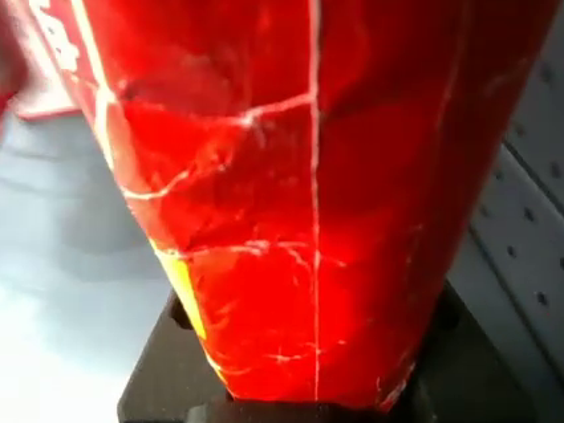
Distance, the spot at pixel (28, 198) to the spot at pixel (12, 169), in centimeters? 3.6 centimeters
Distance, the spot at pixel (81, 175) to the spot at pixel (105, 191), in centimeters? 2.7 centimeters
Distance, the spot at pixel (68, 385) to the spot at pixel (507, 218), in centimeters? 20.6 centimeters
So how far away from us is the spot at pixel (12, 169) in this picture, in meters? It's 0.295 meters away.
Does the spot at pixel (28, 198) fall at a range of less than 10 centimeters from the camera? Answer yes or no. No.
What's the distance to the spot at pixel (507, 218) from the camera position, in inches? Roughly 6.9 inches from the viewpoint.
